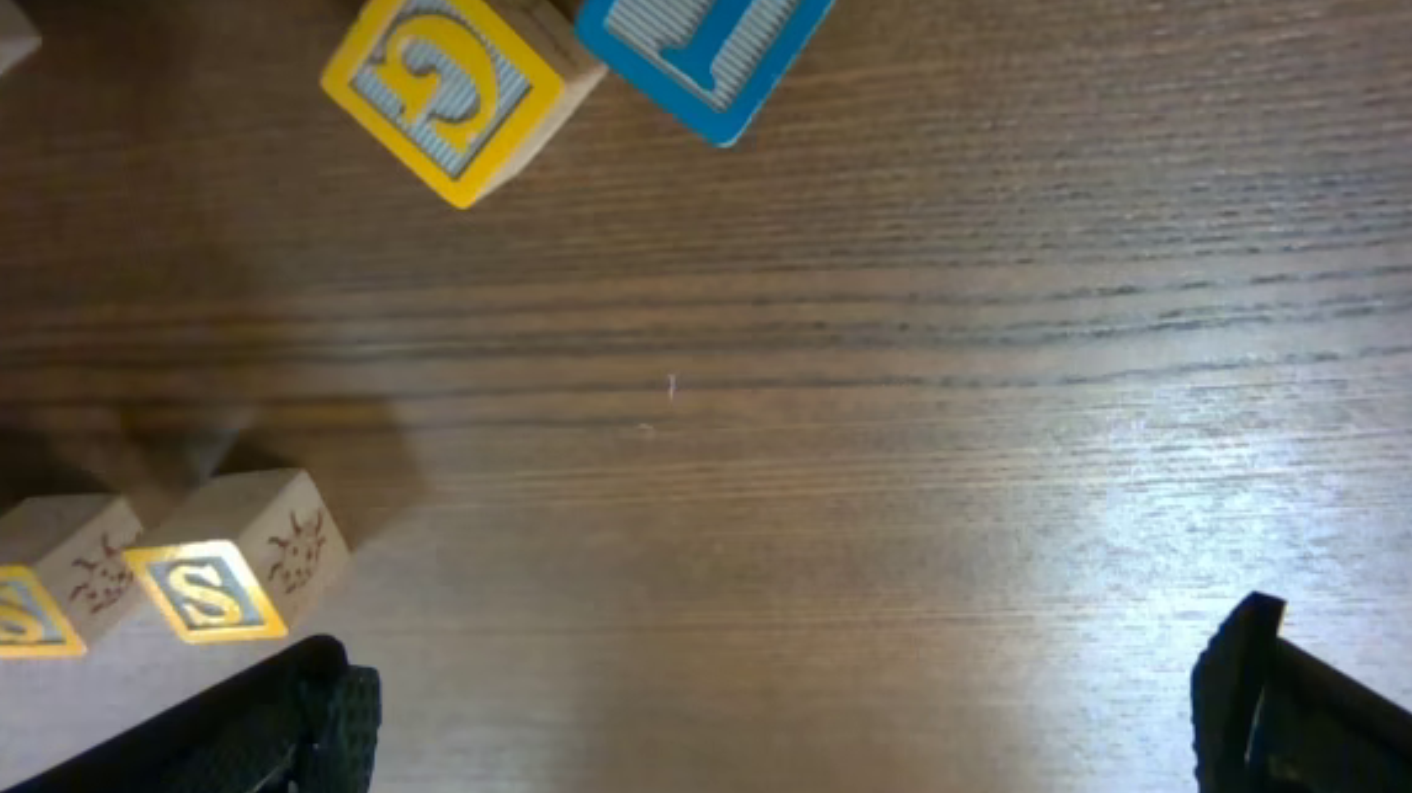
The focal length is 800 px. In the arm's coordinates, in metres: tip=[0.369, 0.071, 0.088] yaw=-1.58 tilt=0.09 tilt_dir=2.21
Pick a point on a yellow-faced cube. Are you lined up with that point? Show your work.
Yellow-faced cube: at (240, 560)
Where the gripper would land: (777, 349)
Offset right in the picture ≈ -0.123 m
Offset up in the picture ≈ -0.046 m
Picture right, in the arm's axes = (cos(yaw), sin(yaw)) = (cos(-1.58), sin(-1.58)) = (-0.009, -1.000)
Picture up, in the arm's axes = (-sin(yaw), cos(yaw)) = (1.000, -0.009)
Move = offset right · picture right + offset up · picture up = -0.123 · (-0.009, -1.000) + (-0.046) · (1.000, -0.009) = (-0.045, 0.123) m
New position = tip + move = (0.369, 0.071) + (-0.045, 0.123) = (0.324, 0.194) m
Length of the move = √((-0.045)² + 0.123²) = 0.131 m
Lined up (within 0.02 m)? 0.131 ≥ 0.02, so no
